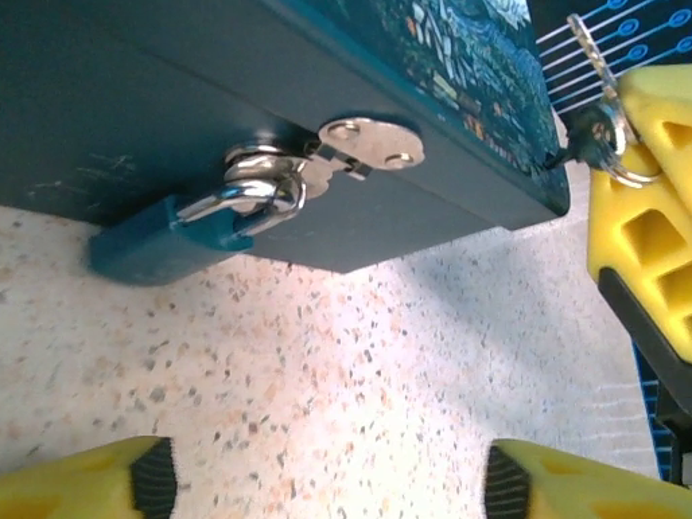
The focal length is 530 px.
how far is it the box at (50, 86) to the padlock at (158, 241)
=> 3.4 centimeters
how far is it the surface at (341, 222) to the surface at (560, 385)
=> 27.2 centimeters
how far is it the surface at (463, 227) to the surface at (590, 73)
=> 50.9 centimeters
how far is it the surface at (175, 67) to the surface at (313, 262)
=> 9.9 centimeters
